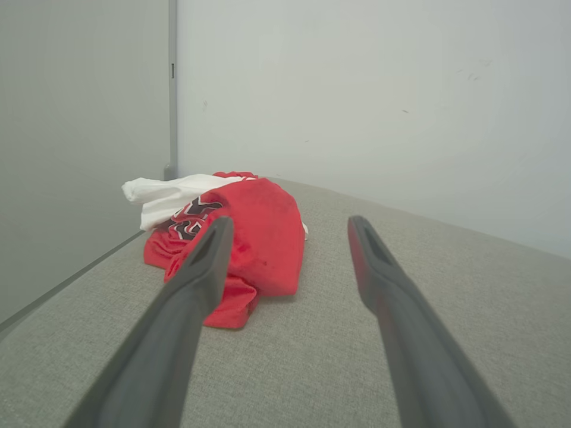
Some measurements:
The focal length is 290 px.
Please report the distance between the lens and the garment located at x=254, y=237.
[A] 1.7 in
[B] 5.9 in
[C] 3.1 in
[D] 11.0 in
D
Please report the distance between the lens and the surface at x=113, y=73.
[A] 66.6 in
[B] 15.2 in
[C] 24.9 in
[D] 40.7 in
C
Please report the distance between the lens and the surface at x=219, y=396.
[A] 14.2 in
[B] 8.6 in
B
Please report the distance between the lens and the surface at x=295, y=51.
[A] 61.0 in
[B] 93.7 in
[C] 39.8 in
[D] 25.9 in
D
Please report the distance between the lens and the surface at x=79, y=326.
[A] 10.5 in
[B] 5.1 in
A
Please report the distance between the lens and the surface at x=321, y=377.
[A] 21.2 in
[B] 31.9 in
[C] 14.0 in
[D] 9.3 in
D
